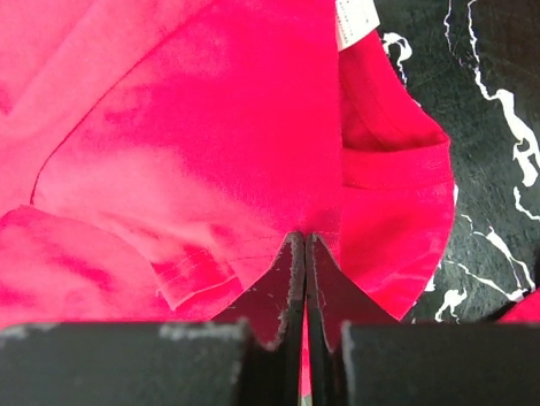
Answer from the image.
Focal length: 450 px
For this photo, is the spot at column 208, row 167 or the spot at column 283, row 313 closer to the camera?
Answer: spot at column 283, row 313
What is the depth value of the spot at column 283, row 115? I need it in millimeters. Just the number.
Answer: 219
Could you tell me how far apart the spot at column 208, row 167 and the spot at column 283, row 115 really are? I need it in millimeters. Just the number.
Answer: 44
